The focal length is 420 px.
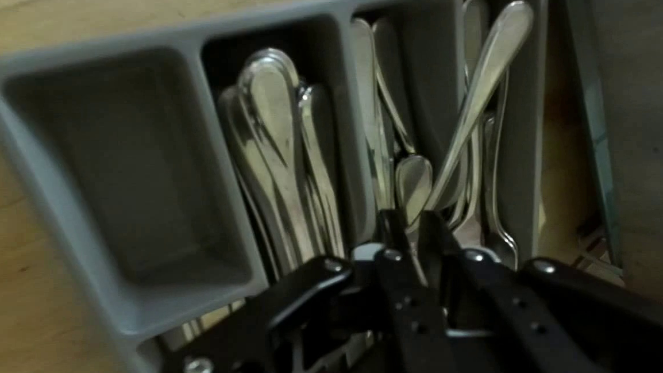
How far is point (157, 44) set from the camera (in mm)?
148

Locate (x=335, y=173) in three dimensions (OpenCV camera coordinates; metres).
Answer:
(0.002, -0.007, 0.218)

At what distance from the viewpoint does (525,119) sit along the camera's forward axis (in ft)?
0.85

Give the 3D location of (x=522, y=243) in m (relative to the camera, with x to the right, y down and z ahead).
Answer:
(0.135, 0.041, 0.298)

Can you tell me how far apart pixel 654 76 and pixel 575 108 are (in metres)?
0.11

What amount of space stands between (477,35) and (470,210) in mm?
107

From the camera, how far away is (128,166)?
0.19 meters

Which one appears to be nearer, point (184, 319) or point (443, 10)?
point (184, 319)

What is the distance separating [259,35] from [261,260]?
10.2 cm

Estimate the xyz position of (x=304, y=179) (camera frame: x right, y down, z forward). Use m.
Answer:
(-0.013, -0.004, 0.207)

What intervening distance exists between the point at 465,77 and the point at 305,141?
9.9 cm

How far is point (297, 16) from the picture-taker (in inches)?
6.77

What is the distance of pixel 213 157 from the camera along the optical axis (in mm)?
177

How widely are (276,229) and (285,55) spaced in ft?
0.27

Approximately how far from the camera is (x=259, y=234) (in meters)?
0.21

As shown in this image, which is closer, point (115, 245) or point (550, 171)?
point (115, 245)

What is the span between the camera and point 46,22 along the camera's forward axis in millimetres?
174

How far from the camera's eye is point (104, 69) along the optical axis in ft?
0.55

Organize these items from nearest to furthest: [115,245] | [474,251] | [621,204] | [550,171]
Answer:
1. [474,251]
2. [115,245]
3. [621,204]
4. [550,171]

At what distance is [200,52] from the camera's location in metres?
0.16

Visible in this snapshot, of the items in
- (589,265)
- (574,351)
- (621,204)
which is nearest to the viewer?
(574,351)

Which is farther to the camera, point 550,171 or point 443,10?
point 550,171

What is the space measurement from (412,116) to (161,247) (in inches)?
6.13
